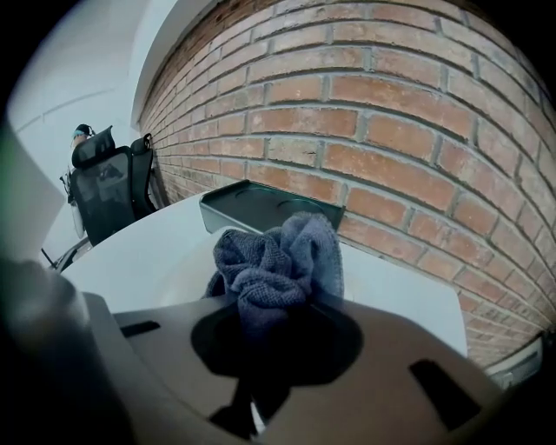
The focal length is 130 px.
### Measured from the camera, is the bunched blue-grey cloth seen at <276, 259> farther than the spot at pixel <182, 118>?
No.

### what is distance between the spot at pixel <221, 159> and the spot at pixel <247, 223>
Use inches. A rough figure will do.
Somewhere around 11 inches.

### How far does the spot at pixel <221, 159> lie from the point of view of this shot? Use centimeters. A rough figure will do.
36 centimeters from the camera.

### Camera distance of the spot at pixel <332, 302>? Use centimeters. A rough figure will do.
Its depth is about 7 centimeters.

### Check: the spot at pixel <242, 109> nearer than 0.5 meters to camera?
Yes.

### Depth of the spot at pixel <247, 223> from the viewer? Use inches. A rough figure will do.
Somewhere near 7 inches.

